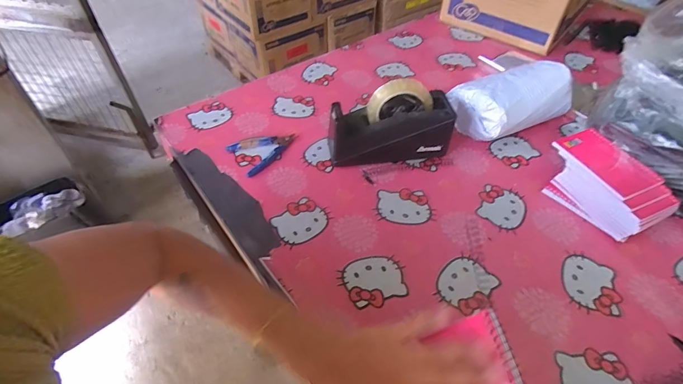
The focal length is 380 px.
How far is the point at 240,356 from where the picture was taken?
133.6 cm

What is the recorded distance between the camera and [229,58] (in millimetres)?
2446

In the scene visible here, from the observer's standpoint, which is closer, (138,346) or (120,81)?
(138,346)

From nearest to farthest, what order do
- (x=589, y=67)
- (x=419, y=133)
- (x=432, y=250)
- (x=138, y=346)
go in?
(x=432, y=250) < (x=419, y=133) < (x=589, y=67) < (x=138, y=346)

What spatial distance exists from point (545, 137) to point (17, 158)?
1552 mm

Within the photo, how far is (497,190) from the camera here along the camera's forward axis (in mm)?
630

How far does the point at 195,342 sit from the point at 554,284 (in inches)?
48.92

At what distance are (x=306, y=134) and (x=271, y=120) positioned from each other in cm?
8.9

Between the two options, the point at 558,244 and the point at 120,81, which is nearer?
the point at 558,244

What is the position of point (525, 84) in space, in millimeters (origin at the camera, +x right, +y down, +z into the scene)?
(321, -189, 669)

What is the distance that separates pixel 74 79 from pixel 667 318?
91.14 inches

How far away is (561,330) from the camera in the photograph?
47.5cm

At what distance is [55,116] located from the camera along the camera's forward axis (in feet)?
6.981

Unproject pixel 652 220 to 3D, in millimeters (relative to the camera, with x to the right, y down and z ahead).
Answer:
(442, 40, 544)

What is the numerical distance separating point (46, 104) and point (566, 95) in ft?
7.939

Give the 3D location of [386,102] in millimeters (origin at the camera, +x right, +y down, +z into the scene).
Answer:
(72, -143, 613)

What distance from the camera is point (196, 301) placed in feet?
1.275

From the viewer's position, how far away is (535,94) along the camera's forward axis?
663 mm

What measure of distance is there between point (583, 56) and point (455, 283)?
2.452ft

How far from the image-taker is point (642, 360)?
0.454 meters

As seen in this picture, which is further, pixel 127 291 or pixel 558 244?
pixel 558 244

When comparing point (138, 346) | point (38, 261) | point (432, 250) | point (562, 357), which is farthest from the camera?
point (138, 346)

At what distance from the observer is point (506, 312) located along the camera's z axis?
1.601ft
